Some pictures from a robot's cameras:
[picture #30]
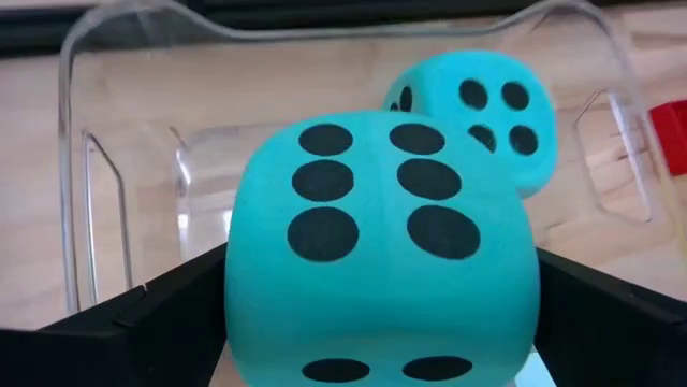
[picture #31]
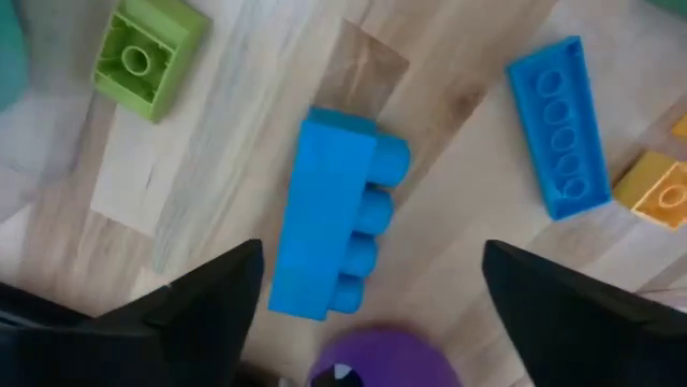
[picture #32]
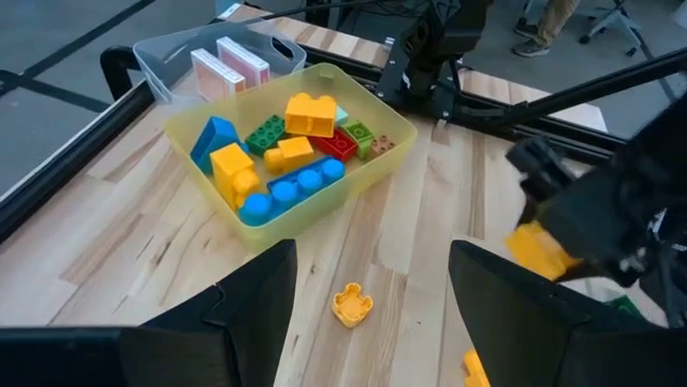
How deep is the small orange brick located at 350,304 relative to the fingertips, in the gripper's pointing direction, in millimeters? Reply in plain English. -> Approx. 195 millimeters.
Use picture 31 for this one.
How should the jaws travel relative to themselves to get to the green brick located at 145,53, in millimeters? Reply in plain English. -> 104 millimeters left, 63 millimeters up and 78 millimeters forward to reach the green brick located at 145,53.
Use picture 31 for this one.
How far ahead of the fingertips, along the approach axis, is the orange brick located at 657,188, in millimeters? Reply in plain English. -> 79 millimeters more.
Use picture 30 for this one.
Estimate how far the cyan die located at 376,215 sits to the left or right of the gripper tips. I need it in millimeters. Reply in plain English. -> Roughly 3 millimeters left.
